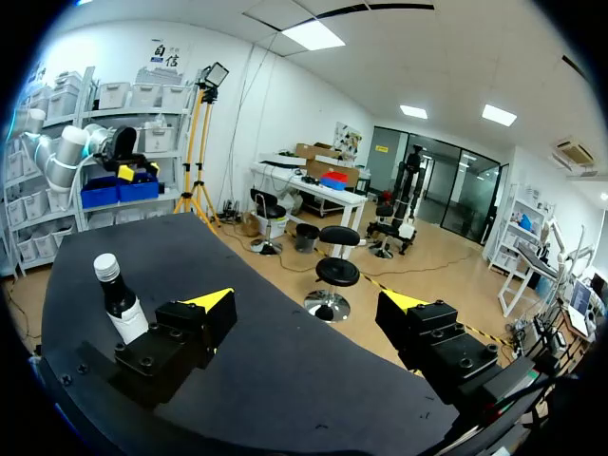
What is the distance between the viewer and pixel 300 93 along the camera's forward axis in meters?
2.684

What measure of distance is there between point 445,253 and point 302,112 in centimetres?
336.6

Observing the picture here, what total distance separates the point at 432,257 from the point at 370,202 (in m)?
2.573

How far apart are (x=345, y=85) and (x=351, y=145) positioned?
1531 millimetres

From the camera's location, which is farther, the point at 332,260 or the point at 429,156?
the point at 429,156

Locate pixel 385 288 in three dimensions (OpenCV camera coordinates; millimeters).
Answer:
(751, 603, 1826)

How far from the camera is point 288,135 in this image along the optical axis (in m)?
2.905

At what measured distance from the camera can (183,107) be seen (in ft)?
4.292

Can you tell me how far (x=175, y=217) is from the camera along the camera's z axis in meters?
0.744

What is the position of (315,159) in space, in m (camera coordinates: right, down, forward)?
(0.100, -1.082, 3.035)

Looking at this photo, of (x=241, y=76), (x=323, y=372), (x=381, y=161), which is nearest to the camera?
(x=323, y=372)

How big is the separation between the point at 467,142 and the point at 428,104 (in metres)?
1.788

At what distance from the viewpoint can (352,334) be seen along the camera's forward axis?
49.22 inches

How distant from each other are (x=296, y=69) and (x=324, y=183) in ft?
6.710

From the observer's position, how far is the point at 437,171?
4.051 m

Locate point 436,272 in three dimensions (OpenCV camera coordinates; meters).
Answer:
(1.687, 0.592, 2.229)

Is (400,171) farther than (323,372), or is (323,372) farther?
(400,171)

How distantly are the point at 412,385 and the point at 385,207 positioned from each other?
253.3cm

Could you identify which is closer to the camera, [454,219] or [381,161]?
[454,219]

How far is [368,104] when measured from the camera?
368.8cm

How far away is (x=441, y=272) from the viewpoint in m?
2.238

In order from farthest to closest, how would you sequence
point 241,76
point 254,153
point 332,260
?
point 254,153 > point 241,76 > point 332,260

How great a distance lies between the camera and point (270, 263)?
190.5 centimetres
